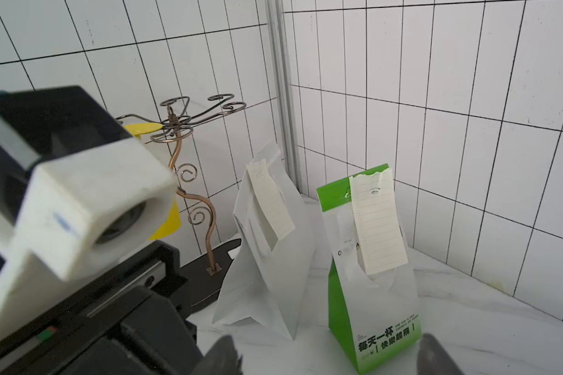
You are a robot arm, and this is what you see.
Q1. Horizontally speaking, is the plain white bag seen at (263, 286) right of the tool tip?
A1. No

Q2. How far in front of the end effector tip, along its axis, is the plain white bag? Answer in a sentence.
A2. Only counting the approach direction, the plain white bag is forward of the fingertip plane by 309 mm.

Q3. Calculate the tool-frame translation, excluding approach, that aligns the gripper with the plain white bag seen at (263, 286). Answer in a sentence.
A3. To line the gripper up with the plain white bag seen at (263, 286) in its own frame, it should move 105 mm to the left and 284 mm down.

